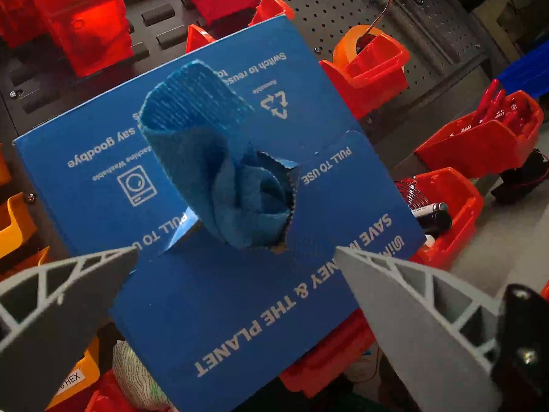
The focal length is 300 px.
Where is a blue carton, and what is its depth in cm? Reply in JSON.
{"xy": [215, 317], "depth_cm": 14.9}
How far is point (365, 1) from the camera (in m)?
0.562
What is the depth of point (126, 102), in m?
0.159
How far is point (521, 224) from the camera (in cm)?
34.9
